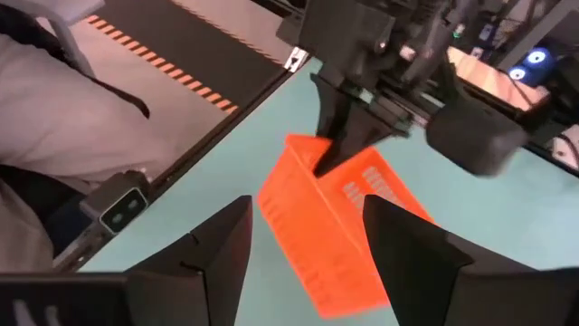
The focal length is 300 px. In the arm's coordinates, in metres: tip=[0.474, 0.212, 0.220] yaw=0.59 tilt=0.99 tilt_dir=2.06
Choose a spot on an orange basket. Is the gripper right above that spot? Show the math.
Orange basket: pixel (310, 206)
Going straight down, the gripper lands at: (264, 314)
Offset right in the picture ≈ 0.011 m
Offset up in the picture ≈ 0.033 m
Picture right, in the arm's axes = (cos(yaw), sin(yaw)) = (cos(0.59), sin(0.59)) = (0.831, 0.556)
Picture up, in the arm's axes = (-sin(yaw), cos(yaw)) = (-0.556, 0.831)
Move = offset right × picture right + offset up × picture up = 0.011 × (0.831, 0.556) + 0.033 × (-0.556, 0.831) = (-0.009, 0.034) m
New position = tip + move = (0.474, 0.212) + (-0.009, 0.034) = (0.465, 0.246) m
Distance to move = √((-0.009)² + 0.034²) = 0.035 m
Lined up (within 0.02 m)? 0.035 ≥ 0.02, so no
